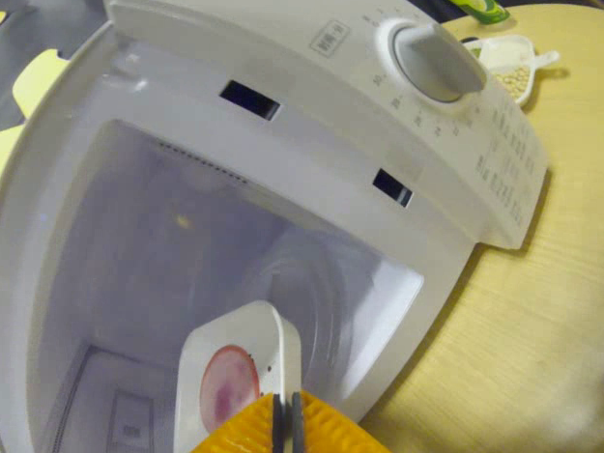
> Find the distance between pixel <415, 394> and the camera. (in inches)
About 6.3 inches.
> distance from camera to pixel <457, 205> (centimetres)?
About 14.9 centimetres.
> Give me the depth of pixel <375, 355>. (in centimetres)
About 16.0 centimetres.
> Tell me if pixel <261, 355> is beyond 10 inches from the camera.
No.
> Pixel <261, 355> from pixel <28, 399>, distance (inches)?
About 5.5 inches.
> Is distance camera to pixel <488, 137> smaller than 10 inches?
Yes.
